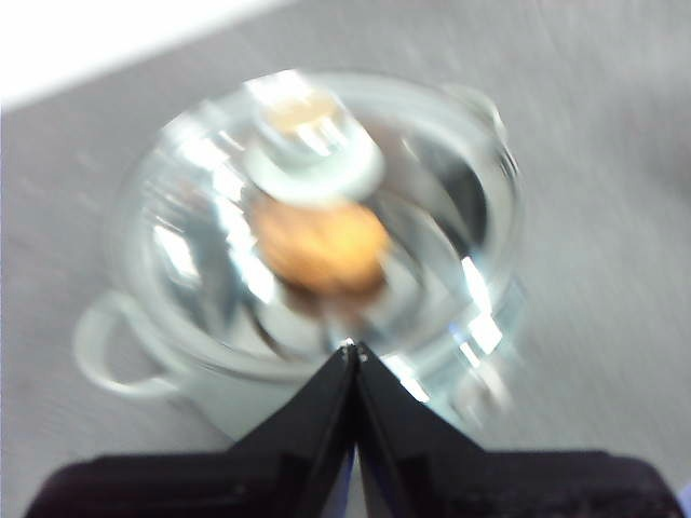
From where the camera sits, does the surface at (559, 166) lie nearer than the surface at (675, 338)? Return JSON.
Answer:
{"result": false}
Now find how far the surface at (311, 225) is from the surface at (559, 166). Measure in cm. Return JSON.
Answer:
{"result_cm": 27.7}
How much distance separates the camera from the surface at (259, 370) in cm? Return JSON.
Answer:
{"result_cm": 23.1}
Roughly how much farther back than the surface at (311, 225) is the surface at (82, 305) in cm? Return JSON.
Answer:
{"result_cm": 10.9}
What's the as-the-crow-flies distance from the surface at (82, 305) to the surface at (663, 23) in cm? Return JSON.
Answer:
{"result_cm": 73.1}
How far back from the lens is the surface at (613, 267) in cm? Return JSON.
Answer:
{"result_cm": 40.1}
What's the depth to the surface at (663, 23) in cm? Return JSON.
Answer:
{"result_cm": 60.8}
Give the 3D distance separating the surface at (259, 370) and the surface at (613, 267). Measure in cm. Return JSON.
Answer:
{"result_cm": 31.0}
